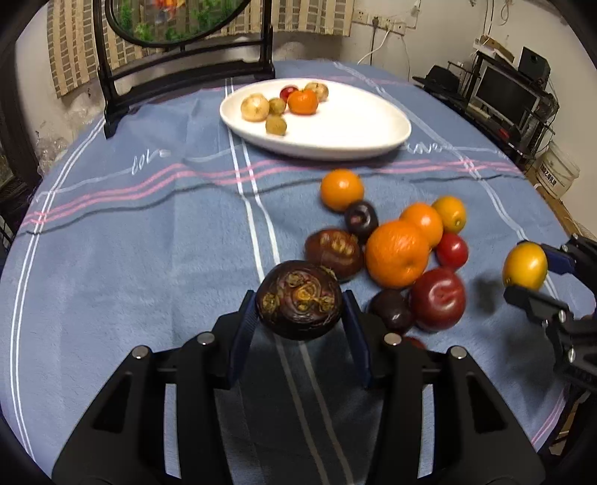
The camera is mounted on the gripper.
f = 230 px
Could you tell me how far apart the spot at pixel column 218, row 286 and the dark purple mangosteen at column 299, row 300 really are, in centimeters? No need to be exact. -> ~7 centimeters
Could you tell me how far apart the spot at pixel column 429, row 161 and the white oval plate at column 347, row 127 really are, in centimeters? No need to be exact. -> ~12 centimeters
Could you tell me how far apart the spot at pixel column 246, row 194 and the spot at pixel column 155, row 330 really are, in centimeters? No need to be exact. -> ~14 centimeters
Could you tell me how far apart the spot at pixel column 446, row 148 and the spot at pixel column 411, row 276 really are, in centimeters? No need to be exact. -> ~27 centimeters
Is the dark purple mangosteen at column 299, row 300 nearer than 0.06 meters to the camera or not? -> no
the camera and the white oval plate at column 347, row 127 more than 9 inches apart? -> yes
